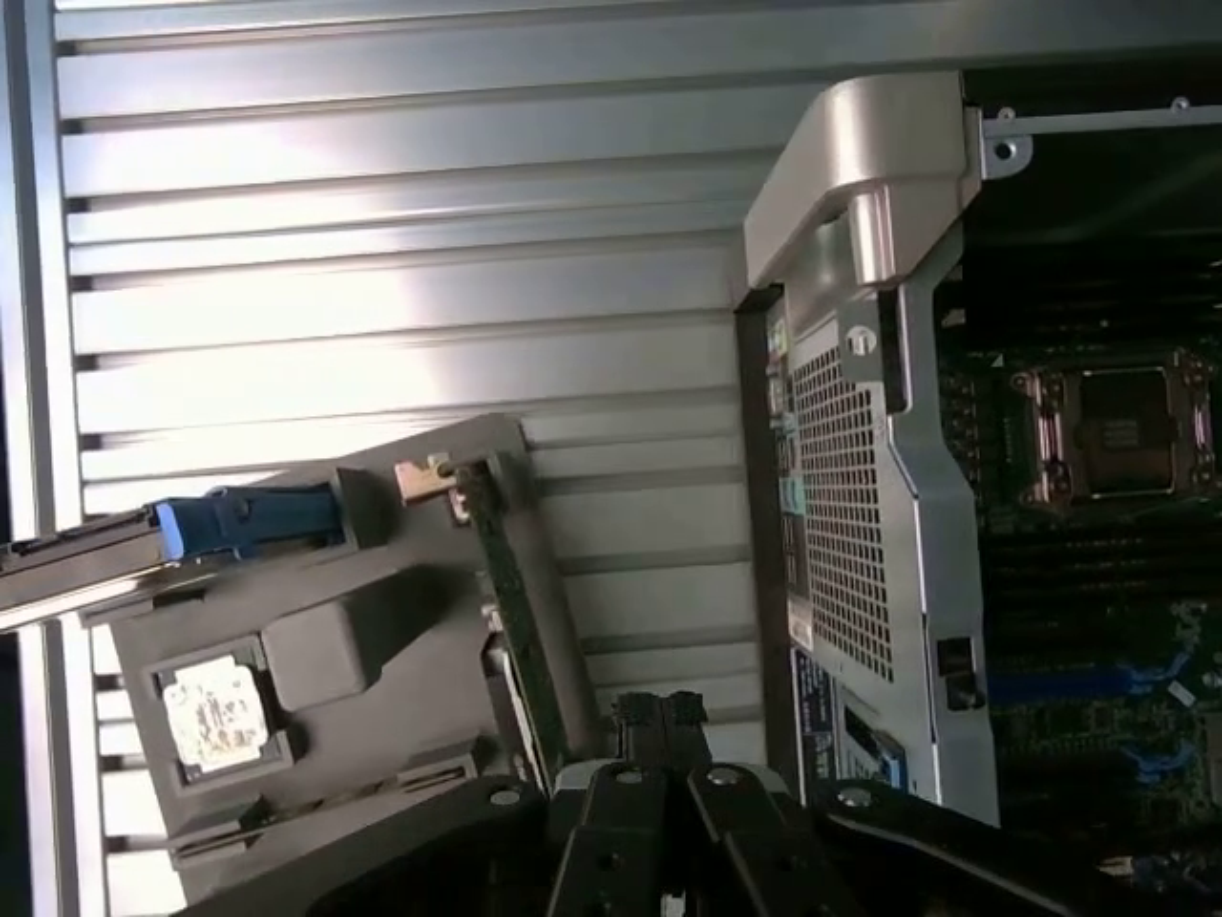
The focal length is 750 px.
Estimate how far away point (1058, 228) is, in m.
0.34
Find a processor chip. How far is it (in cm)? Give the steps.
Position in the image: (214, 705)
Opposite edges: (202, 664), (230, 767)
Apparent span = √((230 − 202)² + (767 − 664)²) = 107 px
Actual span ≈ 5.0 cm
Depth = focal length × actual span ÷ apparent span = 750 × 5.0 ÷ 107 = 35.0 cm
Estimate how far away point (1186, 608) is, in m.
0.36
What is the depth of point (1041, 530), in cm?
35.4
